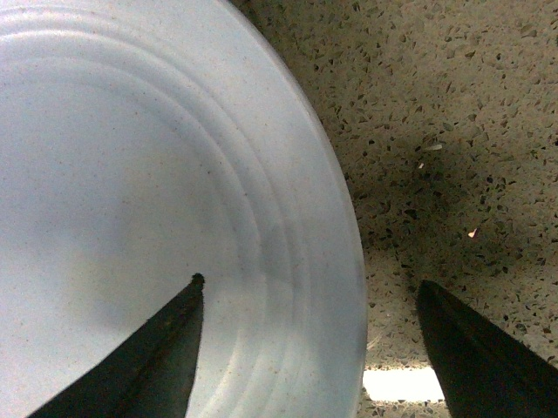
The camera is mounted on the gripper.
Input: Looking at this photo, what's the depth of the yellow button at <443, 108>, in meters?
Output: No yellow button visible
Input: Can you tell how far the light blue plate at <130, 174> is from the camera, in meters?
Output: Roughly 0.119 metres
Input: Checking: how far is the point at <55, 287> from the point at <304, 202>, in meters?
Output: Roughly 0.096 metres
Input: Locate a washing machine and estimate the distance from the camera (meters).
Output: No washing machine in this image
